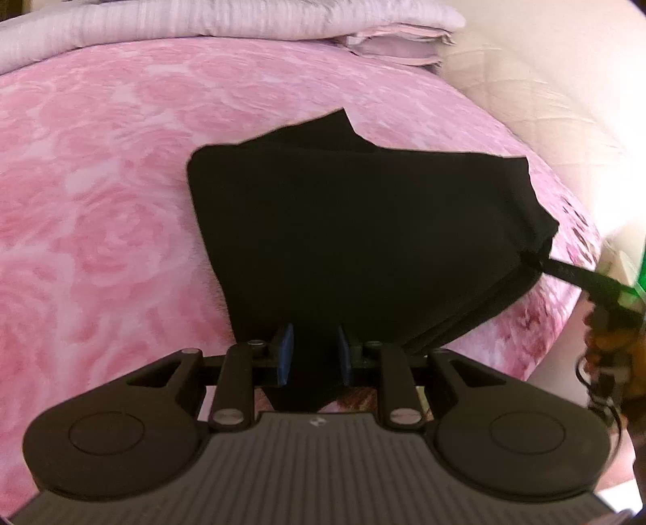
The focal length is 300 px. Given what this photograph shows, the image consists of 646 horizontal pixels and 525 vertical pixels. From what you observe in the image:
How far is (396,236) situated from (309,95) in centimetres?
34.8

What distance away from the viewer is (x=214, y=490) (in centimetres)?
3.9

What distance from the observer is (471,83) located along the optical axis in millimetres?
847

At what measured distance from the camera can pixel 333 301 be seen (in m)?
0.178

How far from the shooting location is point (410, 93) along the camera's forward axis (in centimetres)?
65.3

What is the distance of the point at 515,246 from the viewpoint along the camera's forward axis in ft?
0.898

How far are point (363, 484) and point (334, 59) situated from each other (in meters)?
0.806

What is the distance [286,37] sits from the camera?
62.2 cm

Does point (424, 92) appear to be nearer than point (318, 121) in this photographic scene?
No

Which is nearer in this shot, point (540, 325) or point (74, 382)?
point (74, 382)

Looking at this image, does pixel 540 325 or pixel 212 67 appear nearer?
pixel 540 325

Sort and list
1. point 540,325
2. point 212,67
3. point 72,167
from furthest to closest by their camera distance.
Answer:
point 212,67
point 540,325
point 72,167

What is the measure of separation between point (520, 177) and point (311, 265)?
1.143 ft

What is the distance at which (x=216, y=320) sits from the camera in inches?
6.75

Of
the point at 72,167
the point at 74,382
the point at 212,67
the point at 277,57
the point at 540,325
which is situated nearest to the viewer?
the point at 74,382

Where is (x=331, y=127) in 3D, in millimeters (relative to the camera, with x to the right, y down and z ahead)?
(12, -136, 291)

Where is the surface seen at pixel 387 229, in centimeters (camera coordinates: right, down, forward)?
(5.0, -2.3, 22.1)

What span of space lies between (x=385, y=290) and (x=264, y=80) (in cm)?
42.6

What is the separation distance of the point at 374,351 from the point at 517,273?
0.244 meters

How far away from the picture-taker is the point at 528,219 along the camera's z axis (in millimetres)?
319

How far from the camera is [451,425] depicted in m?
0.054

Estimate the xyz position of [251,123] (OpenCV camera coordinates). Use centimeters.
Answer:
(-8.3, -16.7, 33.9)

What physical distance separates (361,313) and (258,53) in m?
0.599
